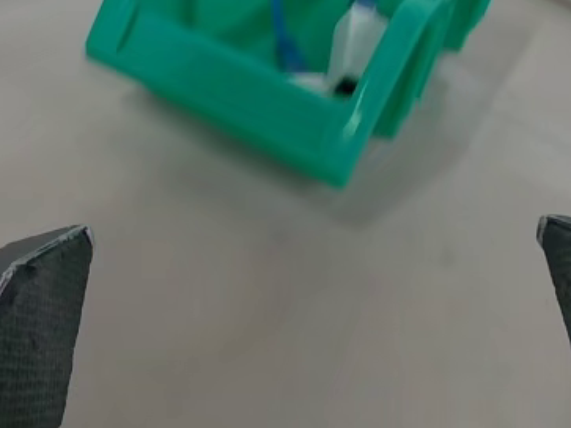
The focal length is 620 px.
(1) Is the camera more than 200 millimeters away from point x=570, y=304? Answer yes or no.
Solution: No.
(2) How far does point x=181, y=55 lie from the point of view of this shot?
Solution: 228 millimeters.
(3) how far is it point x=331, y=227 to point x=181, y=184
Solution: 58 millimeters.
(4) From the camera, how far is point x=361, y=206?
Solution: 242 millimeters.
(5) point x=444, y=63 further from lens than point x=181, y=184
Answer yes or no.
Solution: Yes.
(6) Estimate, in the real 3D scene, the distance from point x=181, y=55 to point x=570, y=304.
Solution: 171 millimeters.
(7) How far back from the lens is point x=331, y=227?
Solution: 232 millimeters.
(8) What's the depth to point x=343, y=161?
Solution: 210 millimeters.
